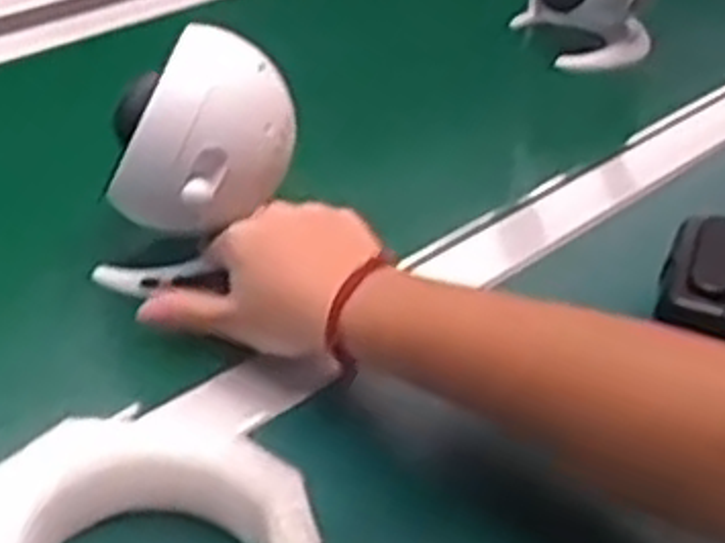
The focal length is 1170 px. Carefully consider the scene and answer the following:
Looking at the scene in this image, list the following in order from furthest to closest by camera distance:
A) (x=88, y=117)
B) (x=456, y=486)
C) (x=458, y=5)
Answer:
(x=458, y=5), (x=88, y=117), (x=456, y=486)

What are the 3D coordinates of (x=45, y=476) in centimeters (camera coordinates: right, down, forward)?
(-13.2, 8.5, 48.9)

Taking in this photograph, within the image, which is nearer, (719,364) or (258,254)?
(719,364)

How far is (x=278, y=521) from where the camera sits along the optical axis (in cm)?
47.3

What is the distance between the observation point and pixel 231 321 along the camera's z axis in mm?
594

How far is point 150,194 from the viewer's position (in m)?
0.642

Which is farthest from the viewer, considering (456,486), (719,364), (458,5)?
(458,5)

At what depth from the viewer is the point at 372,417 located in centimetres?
58.9

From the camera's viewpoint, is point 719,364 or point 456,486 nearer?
point 719,364

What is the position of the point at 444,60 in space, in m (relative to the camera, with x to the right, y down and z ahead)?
(0.076, -0.197, 1.091)

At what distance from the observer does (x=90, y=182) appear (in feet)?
3.071

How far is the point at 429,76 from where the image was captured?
3.647ft

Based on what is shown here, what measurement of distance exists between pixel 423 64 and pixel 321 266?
54.8 cm

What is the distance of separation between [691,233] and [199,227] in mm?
289

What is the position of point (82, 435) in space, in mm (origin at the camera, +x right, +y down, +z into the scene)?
(-121, 71, 508)

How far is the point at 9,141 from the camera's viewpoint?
90.0 centimetres

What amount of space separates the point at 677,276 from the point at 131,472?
337 millimetres

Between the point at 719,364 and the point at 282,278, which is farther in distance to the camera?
the point at 282,278

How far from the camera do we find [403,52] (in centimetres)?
109.4

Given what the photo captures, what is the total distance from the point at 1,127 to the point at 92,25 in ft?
0.477

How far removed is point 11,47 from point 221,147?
0.409 metres

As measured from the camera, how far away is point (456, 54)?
3.544ft

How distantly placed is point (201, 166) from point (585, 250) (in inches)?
10.07
